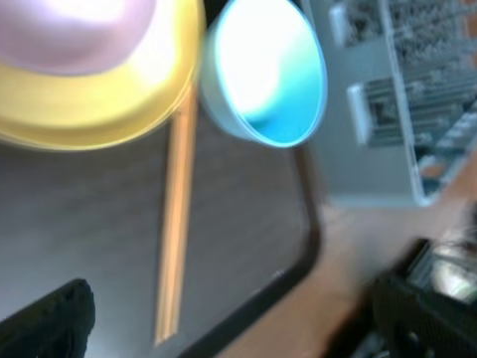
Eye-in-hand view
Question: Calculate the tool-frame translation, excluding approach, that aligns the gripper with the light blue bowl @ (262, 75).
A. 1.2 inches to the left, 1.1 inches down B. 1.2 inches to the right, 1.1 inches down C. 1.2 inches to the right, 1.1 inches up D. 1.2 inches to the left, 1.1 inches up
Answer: C

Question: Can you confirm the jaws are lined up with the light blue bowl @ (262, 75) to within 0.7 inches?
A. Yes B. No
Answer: B

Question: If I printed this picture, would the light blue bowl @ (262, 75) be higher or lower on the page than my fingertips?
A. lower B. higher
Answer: B

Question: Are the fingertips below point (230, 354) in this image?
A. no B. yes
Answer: A

